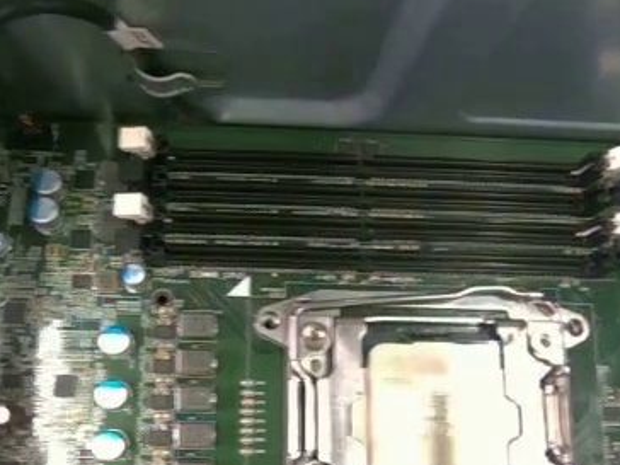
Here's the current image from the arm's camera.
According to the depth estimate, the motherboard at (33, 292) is 19.7 cm from the camera.
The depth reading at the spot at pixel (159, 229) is 19.8 cm.
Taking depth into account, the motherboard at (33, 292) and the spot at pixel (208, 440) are 6.9 cm apart.
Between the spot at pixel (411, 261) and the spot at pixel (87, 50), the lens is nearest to the spot at pixel (87, 50).
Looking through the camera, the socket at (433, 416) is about 19.3 cm away.
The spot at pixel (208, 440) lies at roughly 18.5 cm from the camera.
